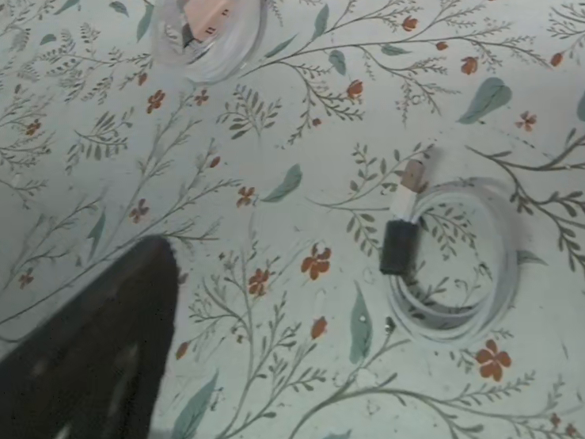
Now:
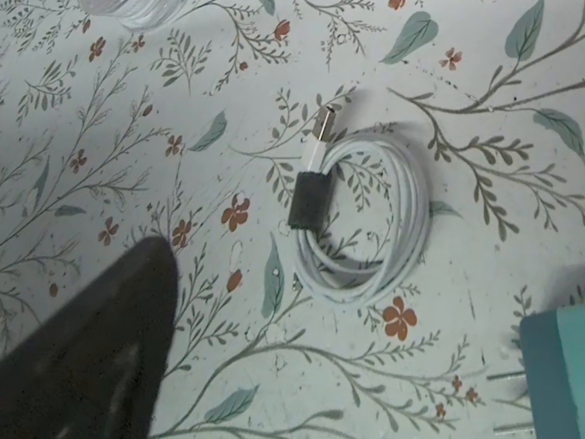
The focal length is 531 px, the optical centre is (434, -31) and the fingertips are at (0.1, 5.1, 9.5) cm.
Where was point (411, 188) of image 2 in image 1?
[503, 238]
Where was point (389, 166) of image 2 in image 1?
[477, 217]
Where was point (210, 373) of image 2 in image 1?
[297, 419]
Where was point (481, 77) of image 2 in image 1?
[556, 138]
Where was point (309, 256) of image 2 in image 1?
[401, 300]
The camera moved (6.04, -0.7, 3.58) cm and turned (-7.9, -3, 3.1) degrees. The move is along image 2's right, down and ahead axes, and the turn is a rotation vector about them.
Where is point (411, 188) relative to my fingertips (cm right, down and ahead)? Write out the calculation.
Match in image 1: (503, 238)
Lens distortion: small
With the camera's turn undone = (503, 238) rotated by (7.9, 3, -3.1) degrees = (539, 149)
Parallax in x = 539 - 411 = 128 px
Pixels from centre = 539 - 434 = 105 px
Depth = (focal length * move right - pixels from centre * move ahead) / parallax = (531 * 6.04 - 105 * 3.58) / 128 = (3207.24 - 375.9) / 128 = 2831.34 / 128 = 22.1 cm
Right of the camera ≈ -0.9 cm
Down from the camera ≈ 8.5 cm
From the fingertips = (right, down, depth) - fingertips = (-0.9, 8.5, 22.1) - (0.1, 5.1, 9.5) = (-1.0, 3.4, 12.6) cm
If I closed now, would that point be between the fingertips? no
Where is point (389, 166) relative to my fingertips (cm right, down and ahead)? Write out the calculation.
Match in image 1: (477, 217)
Lens distortion: small
With the camera's turn undone = (477, 217) rotated by (7.9, 3, -3.1) degrees = (513, 131)
Parallax in x = 513 - 389 = 124 px
Pixels from centre = 513 - 434 = 79 px
Depth = (focal length * move right - pixels from centre * move ahead) / parallax = (531 * 6.04 - 79 * 3.58) / 124 = (3207.24 - 282.82) / 124 = 2924.42 / 124 = 23.6 cm
Right of the camera ≈ -2.0 cm
Down from the camera ≈ 8.1 cm
From the fingertips = (right, down, depth) - fingertips = (-2.0, 8.1, 23.6) - (0.1, 5.1, 9.5) = (-2.1, 3.0, 14.1) cm
If I closed now, would that point be between the fingertips? no
